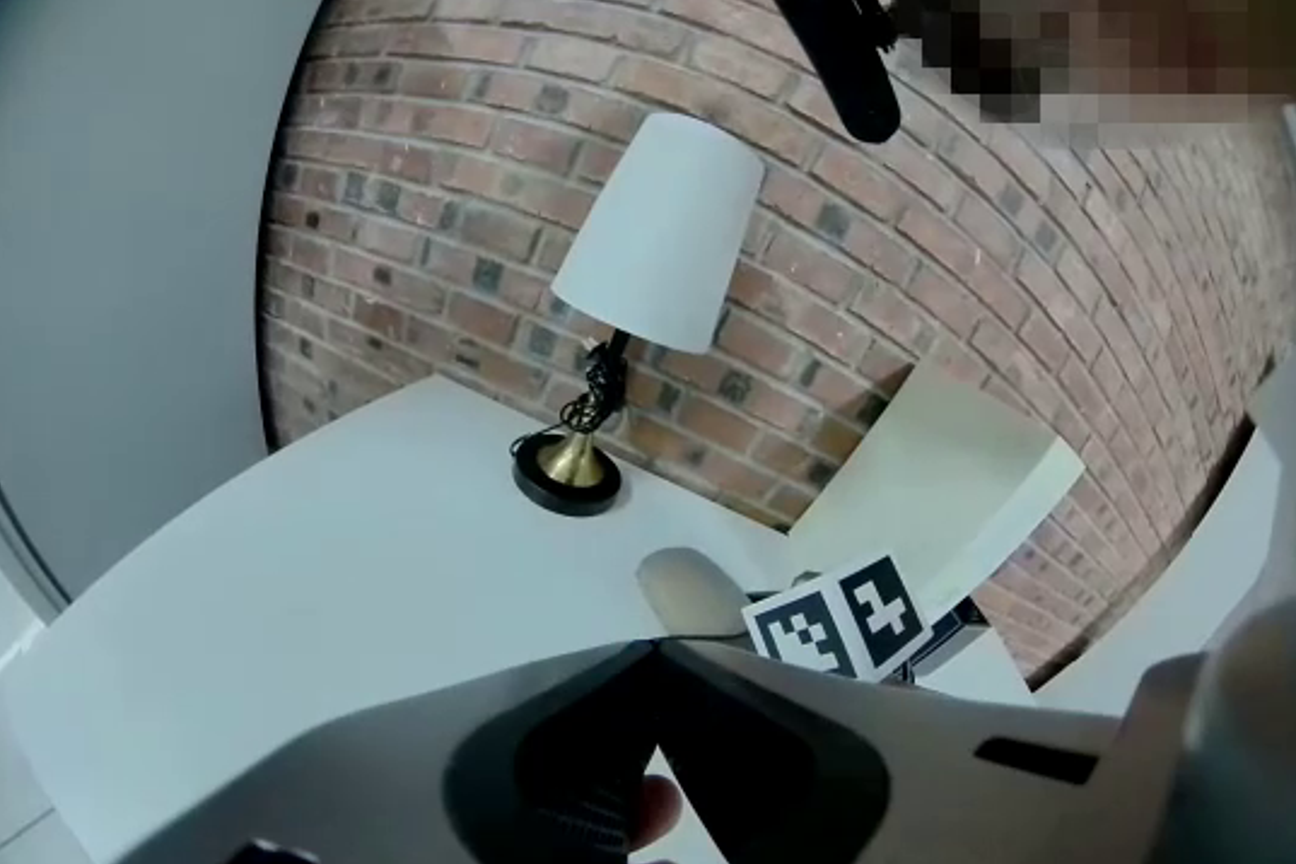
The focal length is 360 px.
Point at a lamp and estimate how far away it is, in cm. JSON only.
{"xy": [655, 252], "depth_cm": 25.6}
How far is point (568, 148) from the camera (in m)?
0.347
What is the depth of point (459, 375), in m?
0.501
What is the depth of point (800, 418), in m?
0.485
